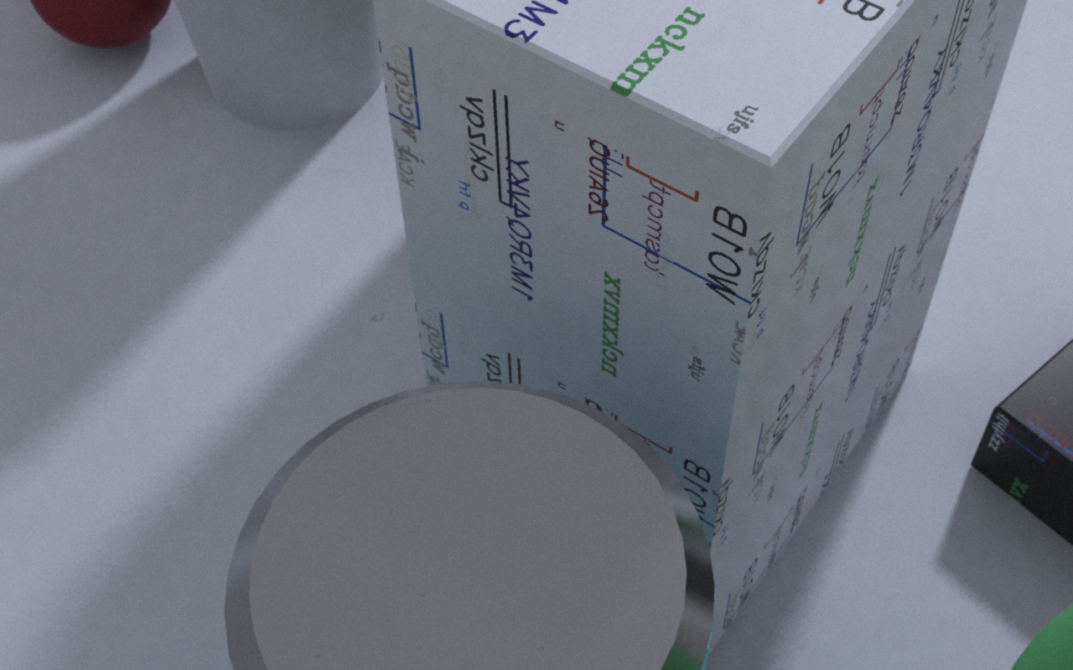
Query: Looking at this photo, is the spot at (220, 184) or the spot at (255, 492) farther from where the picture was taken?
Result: My answer is the spot at (220, 184).
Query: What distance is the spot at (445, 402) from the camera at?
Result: Maybe 20.9 centimeters.
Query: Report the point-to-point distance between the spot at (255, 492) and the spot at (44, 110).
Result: That's roughly 15.0 centimeters.
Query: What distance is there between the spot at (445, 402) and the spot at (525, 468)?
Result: Close to 1.6 centimeters.
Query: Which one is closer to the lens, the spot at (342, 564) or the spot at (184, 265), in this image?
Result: Closer: the spot at (342, 564)
